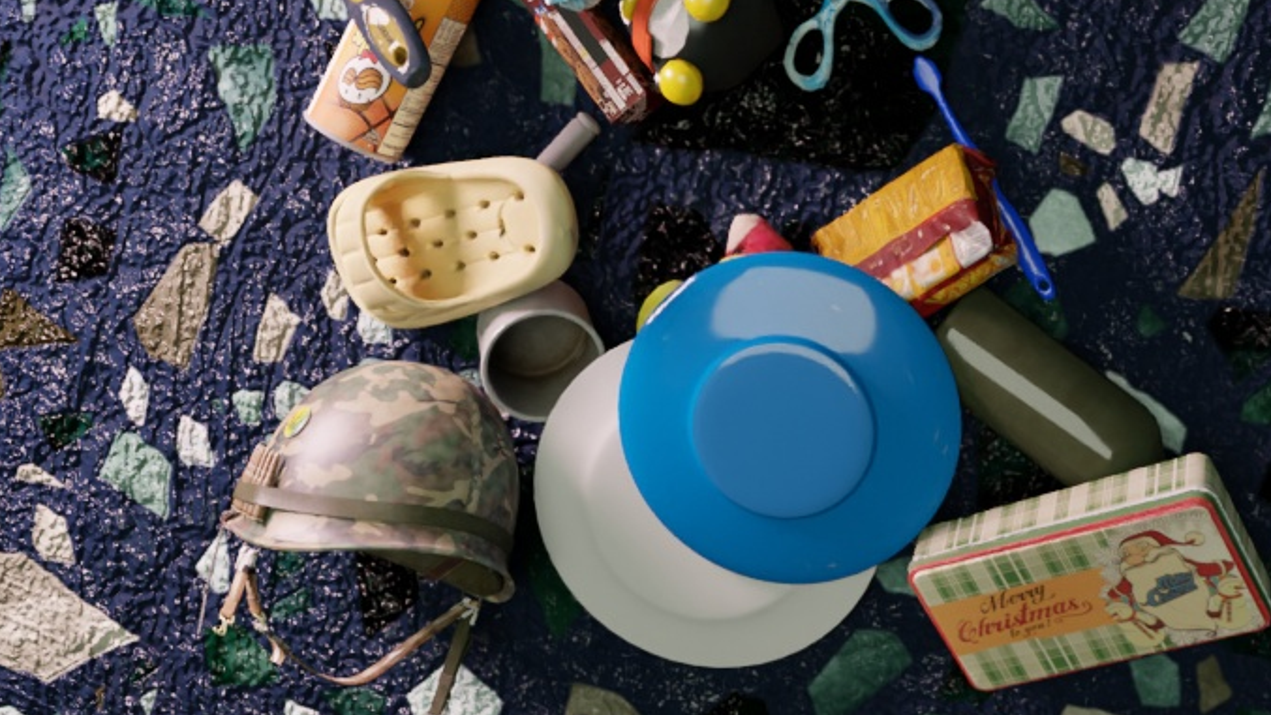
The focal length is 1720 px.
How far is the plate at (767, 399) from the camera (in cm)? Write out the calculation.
Edge pixels: (617, 418), (961, 418)
True size across the view ≈ 22.0 cm
Apparent size = 961 - 617 = 344 px
Depth = focal length · true size / apparent size = 1720 · 22.0 / 344 = 110.0 cm
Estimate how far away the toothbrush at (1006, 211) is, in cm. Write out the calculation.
Edge pixels: (918, 56), (1052, 301)
True size across the view ≈ 18.4 cm
Apparent size = √((1052 - 918)² + (301 - 56)²) = 279 px
Depth = focal length · true size / apparent size = 1720 · 18.4 / 279 = 113.4 cm
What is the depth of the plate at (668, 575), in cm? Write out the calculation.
Edge pixels: (562, 392), (829, 633)
True size across the view ≈ 24.0 cm
Apparent size = √((829 - 562)² + (633 - 392)²) = 360 px
Depth = focal length · true size / apparent size = 1720 · 24.0 / 360 = 114.7 cm
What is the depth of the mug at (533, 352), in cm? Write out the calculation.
Edge pixels: (480, 385), (595, 328)
True size across the view ≈ 8.9 cm
Apparent size = √((595 - 480)² + (385 - 328)²) = 128 px
Depth = focal length · true size / apparent size = 1720 · 8.9 / 128 = 119.6 cm
